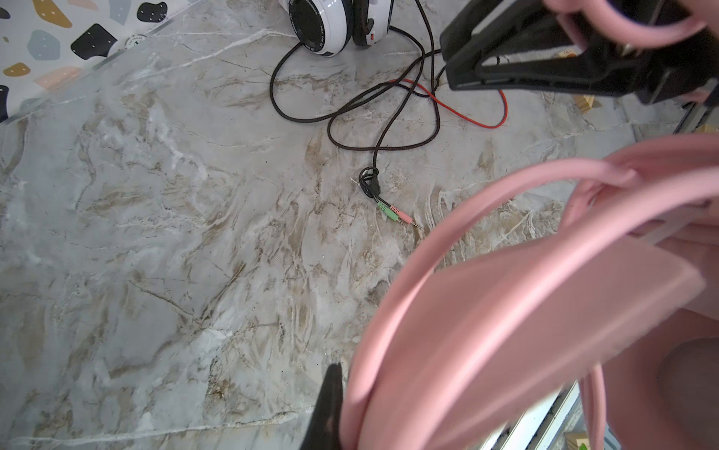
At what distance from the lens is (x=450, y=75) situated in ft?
0.431

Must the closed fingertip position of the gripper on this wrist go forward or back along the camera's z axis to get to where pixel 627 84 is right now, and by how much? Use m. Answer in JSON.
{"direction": "forward", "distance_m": 0.019}

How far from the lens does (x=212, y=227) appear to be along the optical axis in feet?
1.089

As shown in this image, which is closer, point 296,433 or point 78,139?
point 296,433

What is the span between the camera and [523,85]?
0.417ft

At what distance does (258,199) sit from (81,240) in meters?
0.222

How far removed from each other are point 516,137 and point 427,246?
0.430 m

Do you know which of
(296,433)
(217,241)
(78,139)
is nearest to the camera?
(296,433)

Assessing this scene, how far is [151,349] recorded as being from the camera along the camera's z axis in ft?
0.963

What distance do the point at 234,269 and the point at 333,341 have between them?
150 millimetres

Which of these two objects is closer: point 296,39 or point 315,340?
point 315,340

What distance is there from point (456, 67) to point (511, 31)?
0.024 metres

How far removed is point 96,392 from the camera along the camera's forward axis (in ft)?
0.920

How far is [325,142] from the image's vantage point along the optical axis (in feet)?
1.220

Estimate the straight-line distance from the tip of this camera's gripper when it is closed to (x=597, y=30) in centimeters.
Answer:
17.1

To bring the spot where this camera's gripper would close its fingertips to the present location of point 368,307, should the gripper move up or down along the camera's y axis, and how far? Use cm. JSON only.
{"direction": "down", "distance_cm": 3.3}

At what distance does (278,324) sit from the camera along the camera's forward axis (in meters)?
0.308

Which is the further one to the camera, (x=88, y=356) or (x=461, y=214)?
(x=88, y=356)

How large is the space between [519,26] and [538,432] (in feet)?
1.236

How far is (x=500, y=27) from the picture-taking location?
0.364 ft

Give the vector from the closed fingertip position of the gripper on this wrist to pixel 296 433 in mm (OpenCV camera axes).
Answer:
(-64, 154, 188)

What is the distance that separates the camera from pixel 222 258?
0.323 metres

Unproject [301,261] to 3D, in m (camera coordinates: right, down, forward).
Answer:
(-0.069, 0.030, 0.328)

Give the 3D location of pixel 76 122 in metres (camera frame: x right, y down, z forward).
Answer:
(-0.395, -0.152, 0.358)

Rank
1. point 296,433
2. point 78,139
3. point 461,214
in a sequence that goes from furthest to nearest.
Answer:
1. point 78,139
2. point 296,433
3. point 461,214

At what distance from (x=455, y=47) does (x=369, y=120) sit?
26.6 centimetres

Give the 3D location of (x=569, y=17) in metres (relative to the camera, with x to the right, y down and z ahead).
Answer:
(0.100, -0.096, 0.118)
